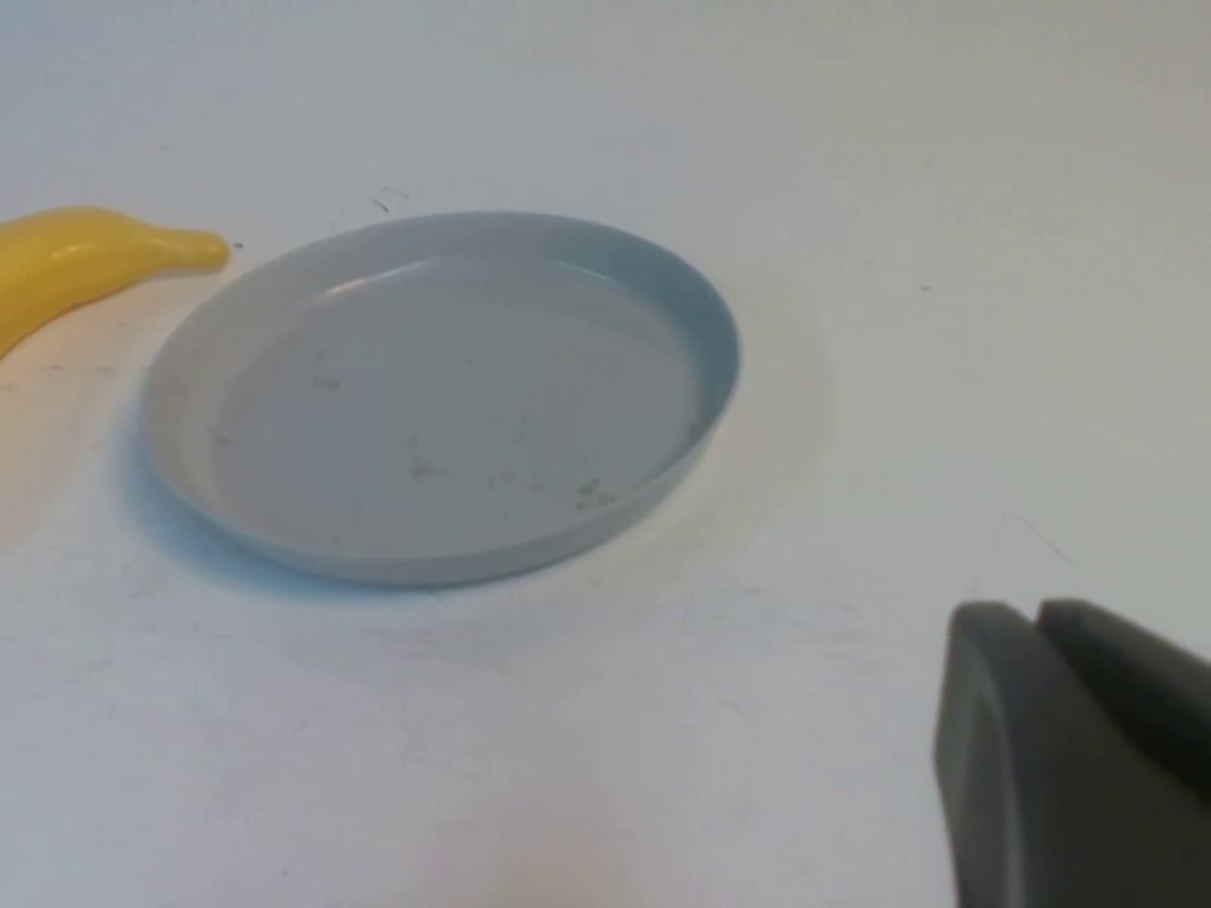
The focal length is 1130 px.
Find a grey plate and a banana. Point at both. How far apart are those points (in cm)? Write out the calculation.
Grey plate: at (447, 398), depth ≈ 36.5 cm
Banana: at (65, 256), depth ≈ 39.9 cm
Difference in the image plane ≈ 14.6 cm
Depth difference = 39.9 - 36.5 = 3.4 cm
Total distance = sqrt(difference in the image plane^2 + depth difference^2) = sqrt(14.6^2 + 3.4^2) = 15.0 cm
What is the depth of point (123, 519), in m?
0.33
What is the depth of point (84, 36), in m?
0.60
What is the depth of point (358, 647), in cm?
29.3
